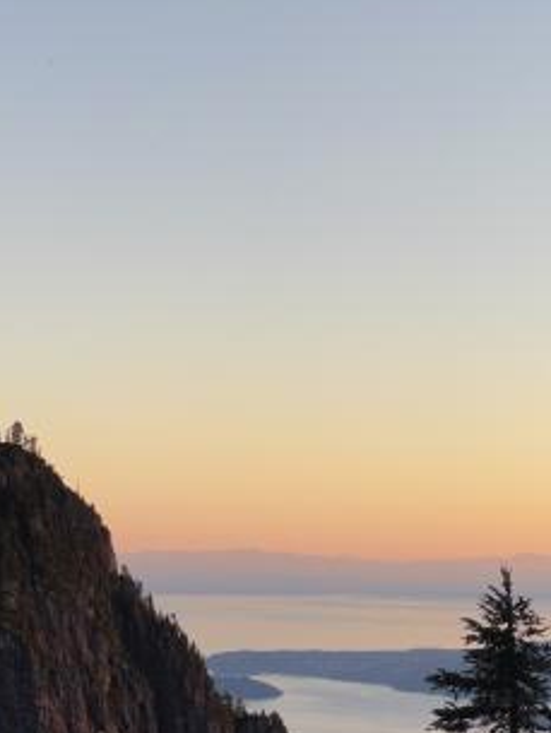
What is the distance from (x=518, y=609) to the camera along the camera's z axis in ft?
78.5

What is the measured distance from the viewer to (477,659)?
23.7 meters

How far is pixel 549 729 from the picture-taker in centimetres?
2323

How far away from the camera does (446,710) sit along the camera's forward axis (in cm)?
2338

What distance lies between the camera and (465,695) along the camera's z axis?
23961 millimetres
